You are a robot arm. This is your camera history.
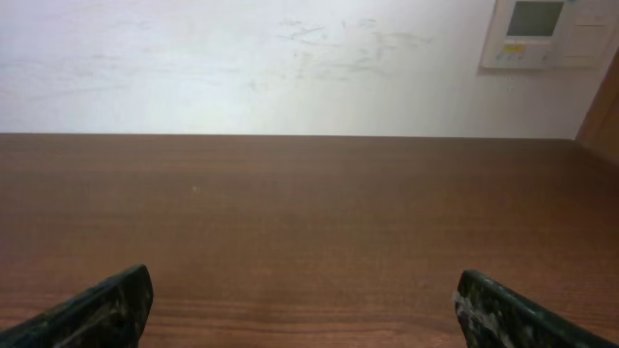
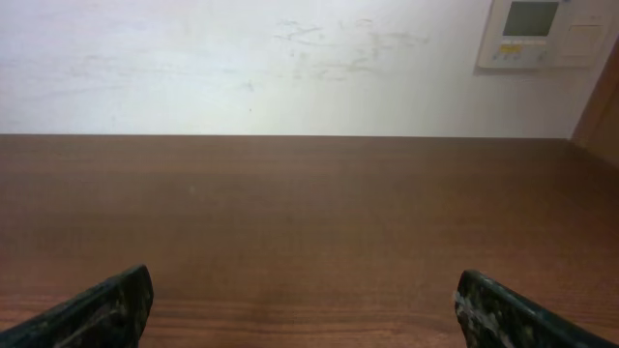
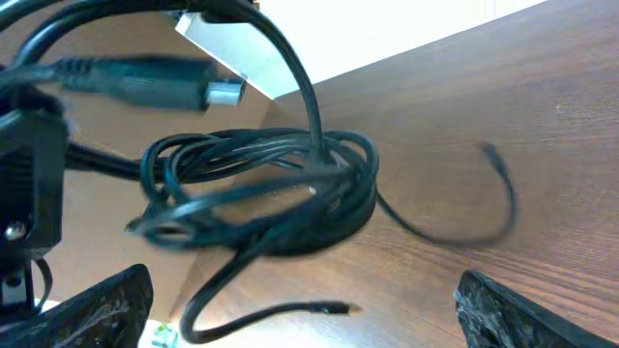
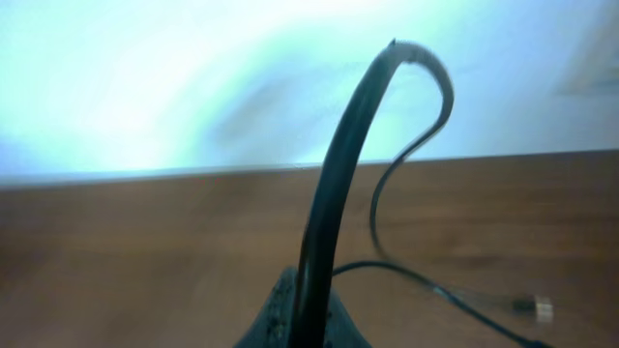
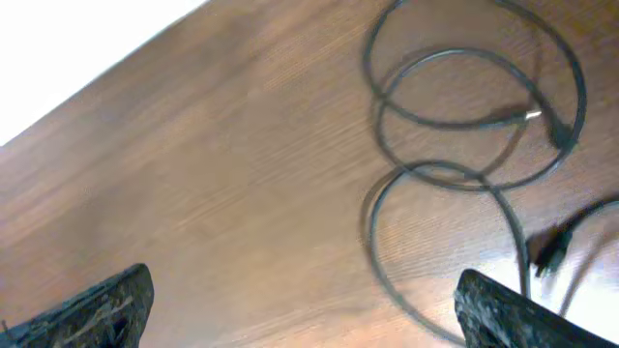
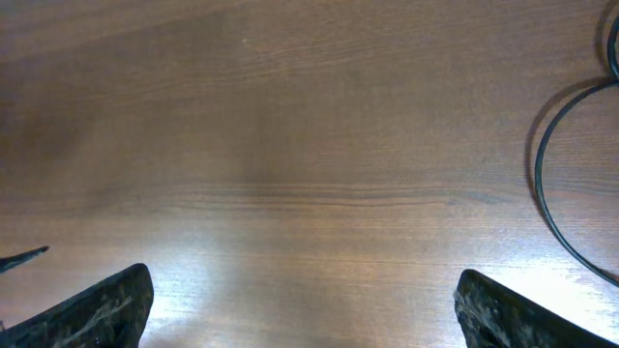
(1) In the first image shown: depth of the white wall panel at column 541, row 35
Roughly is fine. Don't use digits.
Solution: Twenty-one inches.
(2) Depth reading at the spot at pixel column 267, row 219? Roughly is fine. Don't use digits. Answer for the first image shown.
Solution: Sixteen inches.
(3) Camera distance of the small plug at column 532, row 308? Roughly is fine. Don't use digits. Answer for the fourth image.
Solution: Fourteen inches.
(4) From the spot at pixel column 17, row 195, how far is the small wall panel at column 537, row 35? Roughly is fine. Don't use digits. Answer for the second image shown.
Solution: Thirty-three inches.
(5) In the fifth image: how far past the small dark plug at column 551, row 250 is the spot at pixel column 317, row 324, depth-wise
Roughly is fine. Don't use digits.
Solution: Two inches.
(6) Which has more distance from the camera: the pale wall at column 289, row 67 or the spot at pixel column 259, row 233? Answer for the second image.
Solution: The pale wall at column 289, row 67.
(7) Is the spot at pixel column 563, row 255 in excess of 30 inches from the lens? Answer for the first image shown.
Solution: No.
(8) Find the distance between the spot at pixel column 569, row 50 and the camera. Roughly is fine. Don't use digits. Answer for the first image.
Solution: Twenty-two inches.
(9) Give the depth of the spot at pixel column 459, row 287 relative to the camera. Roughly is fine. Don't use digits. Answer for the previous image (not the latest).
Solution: Four inches.
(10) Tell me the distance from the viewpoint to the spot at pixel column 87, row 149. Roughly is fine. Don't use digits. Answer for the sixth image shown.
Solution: Twenty inches.
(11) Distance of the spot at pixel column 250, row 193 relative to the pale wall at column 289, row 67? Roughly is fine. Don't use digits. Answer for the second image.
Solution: Ten inches.
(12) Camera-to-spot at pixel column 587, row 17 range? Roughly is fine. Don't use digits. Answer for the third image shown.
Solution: Sixteen inches.
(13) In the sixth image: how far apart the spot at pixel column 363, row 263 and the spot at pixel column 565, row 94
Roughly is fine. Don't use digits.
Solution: Eleven inches.
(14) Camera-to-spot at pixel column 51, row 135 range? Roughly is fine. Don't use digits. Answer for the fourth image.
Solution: Twenty inches.
